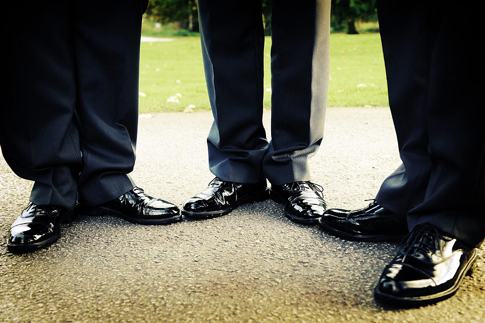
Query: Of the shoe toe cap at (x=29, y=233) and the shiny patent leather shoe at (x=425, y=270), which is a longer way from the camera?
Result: The shoe toe cap.
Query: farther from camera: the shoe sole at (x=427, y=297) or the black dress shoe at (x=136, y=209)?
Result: The black dress shoe.
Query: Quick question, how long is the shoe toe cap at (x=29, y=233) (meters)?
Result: Approximately 0.10 metres.
